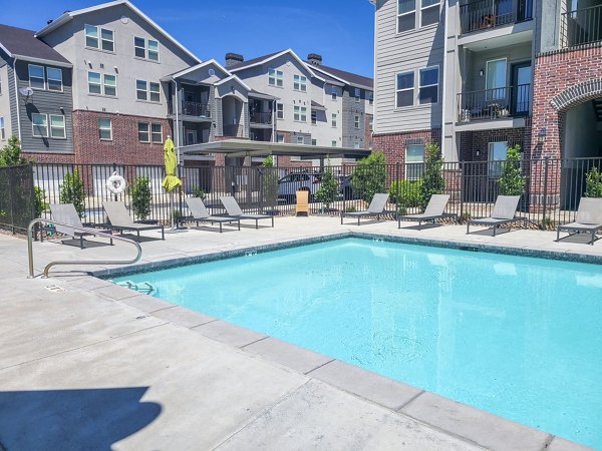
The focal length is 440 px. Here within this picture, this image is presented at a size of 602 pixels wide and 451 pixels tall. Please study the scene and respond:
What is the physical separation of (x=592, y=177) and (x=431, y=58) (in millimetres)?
9028

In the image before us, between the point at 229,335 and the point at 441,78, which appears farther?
the point at 441,78

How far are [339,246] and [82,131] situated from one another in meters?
24.0

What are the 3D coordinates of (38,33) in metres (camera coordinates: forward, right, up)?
(30.47, -18.01, 13.19)

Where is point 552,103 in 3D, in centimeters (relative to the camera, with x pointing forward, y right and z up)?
(1428, 809, 392)

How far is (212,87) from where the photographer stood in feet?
116

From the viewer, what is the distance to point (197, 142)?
3628cm

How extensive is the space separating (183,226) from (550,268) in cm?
1035

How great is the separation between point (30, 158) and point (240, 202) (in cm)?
1611

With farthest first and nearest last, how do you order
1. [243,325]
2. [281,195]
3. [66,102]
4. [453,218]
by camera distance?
[66,102], [281,195], [453,218], [243,325]

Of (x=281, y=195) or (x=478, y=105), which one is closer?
(x=478, y=105)

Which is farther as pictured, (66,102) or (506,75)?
(66,102)

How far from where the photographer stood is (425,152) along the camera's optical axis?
19.2 m

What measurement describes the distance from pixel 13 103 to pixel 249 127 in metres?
17.0

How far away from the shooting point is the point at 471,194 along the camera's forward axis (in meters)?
18.4

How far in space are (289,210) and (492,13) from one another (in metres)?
11.2

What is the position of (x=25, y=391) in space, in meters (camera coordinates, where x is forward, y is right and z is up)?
(3.18, -1.97, -1.19)

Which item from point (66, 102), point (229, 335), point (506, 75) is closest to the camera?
point (229, 335)

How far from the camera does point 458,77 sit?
1786 cm

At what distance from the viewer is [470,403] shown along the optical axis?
12.5ft

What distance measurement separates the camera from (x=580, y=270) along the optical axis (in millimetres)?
8633

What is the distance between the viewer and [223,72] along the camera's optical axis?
36281 mm

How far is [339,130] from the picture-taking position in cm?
4638
